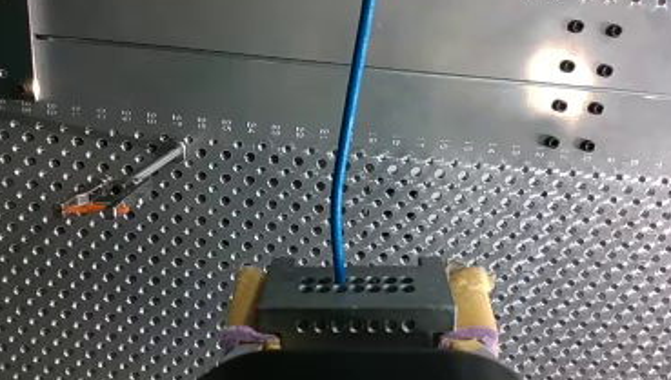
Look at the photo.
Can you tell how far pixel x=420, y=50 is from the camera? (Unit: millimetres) About 432 millimetres.
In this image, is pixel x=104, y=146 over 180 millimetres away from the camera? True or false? True.
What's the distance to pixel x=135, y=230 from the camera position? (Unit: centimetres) 47.7 centimetres, roughly.
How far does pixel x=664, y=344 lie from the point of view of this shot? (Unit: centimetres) Estimated at 49.8 centimetres.
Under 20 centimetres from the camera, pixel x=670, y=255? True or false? False.
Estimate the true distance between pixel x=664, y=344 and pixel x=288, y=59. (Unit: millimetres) Around 428 millimetres.
